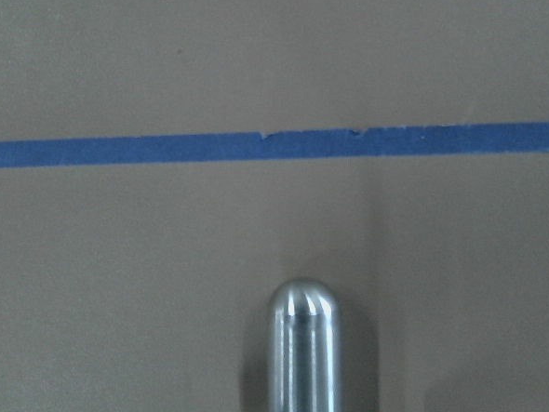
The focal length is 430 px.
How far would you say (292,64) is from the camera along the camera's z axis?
0.150 meters

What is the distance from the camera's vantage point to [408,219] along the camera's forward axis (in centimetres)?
15.0

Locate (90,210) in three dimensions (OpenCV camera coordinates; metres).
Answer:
(-0.069, 0.002, 0.163)

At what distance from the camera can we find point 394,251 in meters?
0.151

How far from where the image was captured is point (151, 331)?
16.4 centimetres

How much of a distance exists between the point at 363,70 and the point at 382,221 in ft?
0.173

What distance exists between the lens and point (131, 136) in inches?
6.27

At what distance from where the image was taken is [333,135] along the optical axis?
150mm

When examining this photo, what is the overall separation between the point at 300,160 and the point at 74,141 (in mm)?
84

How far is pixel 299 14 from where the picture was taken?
14.9cm

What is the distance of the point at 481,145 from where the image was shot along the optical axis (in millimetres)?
145

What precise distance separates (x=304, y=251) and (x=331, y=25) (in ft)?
0.259

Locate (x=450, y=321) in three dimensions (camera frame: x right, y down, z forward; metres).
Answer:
(0.062, 0.040, 0.151)

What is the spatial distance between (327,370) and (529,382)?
0.071m

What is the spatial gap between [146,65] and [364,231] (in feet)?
0.322

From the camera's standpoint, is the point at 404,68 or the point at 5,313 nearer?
the point at 404,68

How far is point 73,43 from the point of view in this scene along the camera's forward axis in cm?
15.9

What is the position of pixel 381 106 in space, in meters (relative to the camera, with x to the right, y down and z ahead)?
(0.037, -0.034, 0.148)

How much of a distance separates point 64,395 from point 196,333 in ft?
0.198
